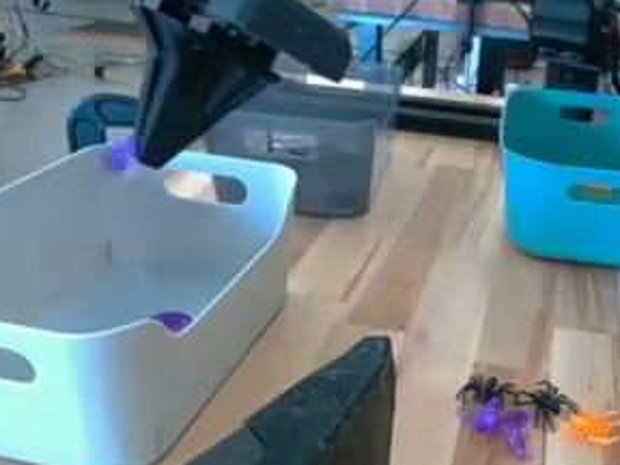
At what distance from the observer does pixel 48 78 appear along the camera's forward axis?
13.936 feet

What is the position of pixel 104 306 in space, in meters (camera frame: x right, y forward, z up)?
(-0.120, 0.453, -0.045)

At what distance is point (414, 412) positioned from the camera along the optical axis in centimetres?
35.2

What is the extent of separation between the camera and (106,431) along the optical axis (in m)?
0.31

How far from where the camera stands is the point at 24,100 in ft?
12.85

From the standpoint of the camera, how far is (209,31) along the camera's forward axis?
0.34m

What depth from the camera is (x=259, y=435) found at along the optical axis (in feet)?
0.24

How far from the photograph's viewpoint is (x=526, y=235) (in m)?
0.49

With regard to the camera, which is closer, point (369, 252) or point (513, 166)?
point (513, 166)

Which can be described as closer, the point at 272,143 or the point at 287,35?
the point at 287,35

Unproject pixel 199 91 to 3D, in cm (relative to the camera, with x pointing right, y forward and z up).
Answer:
(-5.1, 36.0, 6.8)

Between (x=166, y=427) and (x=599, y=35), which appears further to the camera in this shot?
(x=599, y=35)

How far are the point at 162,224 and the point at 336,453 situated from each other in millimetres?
424

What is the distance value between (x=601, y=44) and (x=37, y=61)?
4.11 meters

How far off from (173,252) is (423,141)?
0.34 meters

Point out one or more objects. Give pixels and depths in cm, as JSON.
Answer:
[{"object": "teal bin", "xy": [586, 184], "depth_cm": 44.0}]

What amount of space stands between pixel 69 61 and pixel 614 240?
443.4 centimetres

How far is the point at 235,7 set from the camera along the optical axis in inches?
11.21
